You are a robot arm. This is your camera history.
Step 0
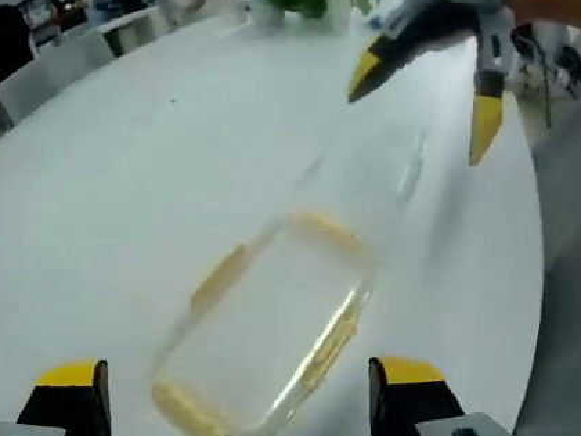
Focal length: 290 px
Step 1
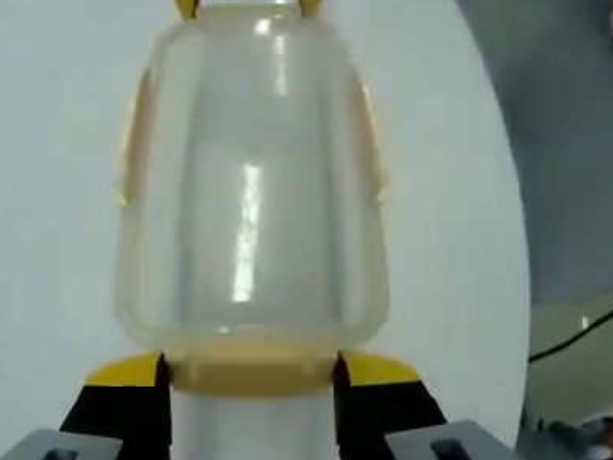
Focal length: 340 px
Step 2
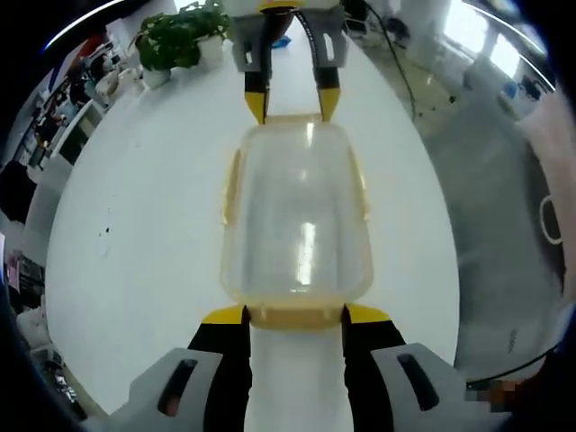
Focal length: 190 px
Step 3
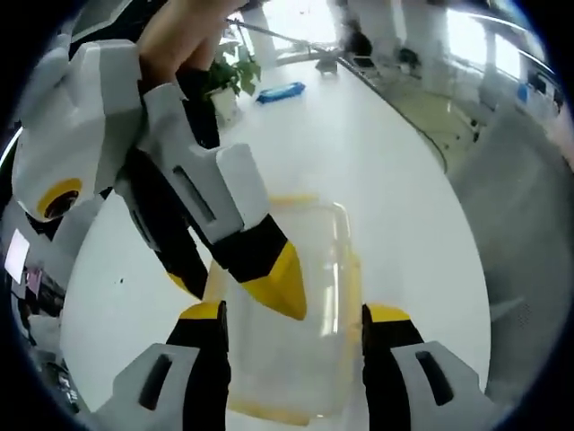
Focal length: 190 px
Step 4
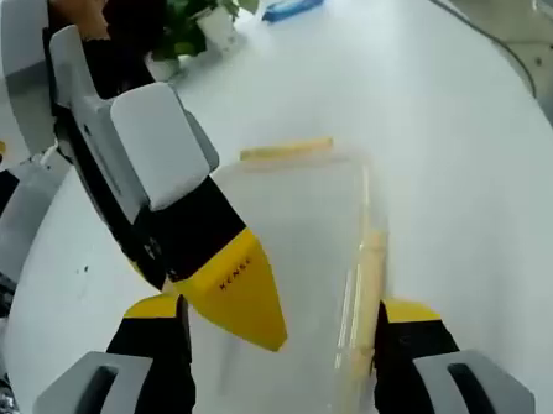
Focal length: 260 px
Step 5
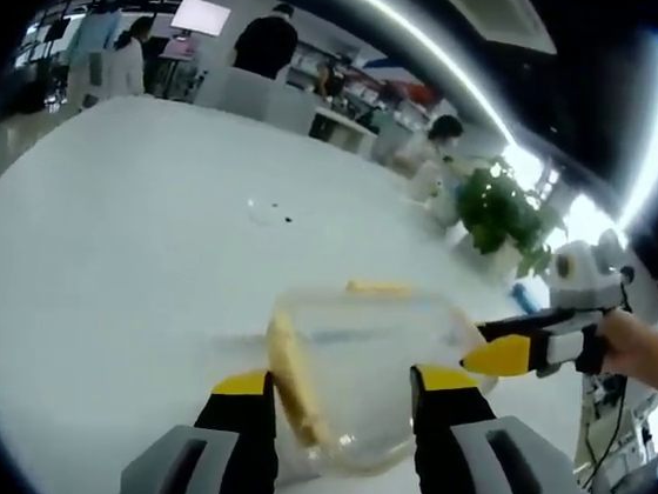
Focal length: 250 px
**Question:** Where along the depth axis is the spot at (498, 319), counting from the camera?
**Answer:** 15.9 inches

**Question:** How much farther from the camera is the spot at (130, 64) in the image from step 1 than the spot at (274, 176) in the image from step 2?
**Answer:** 1.4 inches

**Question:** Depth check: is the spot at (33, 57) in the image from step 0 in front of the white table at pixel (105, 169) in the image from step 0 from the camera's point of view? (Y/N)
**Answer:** N

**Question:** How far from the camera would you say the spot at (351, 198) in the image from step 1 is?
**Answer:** 8.9 inches

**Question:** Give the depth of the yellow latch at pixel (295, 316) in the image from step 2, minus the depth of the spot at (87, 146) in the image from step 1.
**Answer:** -5.1 inches

